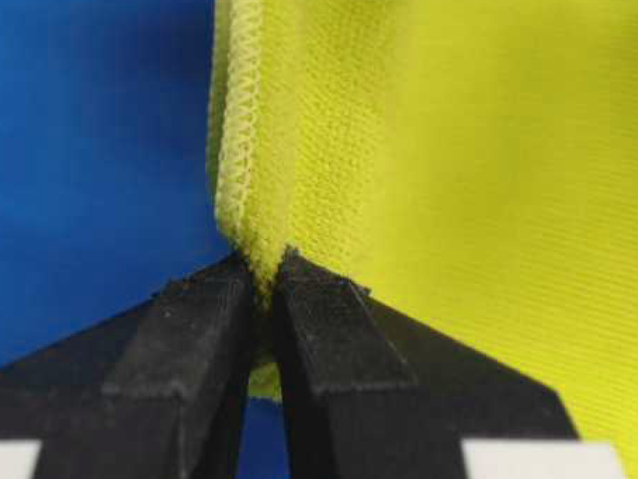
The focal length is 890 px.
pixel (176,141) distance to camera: 7.5 inches
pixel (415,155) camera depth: 7.0 inches
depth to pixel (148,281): 7.4 inches
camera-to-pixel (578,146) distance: 7.1 inches
